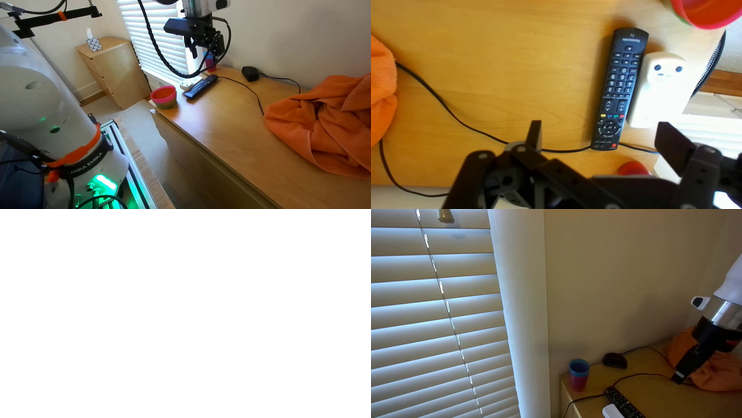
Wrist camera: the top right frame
depth at point (373, 12) = 268 mm.
viewer distance to the white block at (661, 95) = 333 mm.
more distant of point (429, 133) / point (695, 26) = Point (429, 133).
measured depth of the countertop at (501, 58) = 313 mm.
dist the countertop at (501, 58) to point (454, 178) = 270 mm.
point (529, 19) distance from lens = 291 mm.
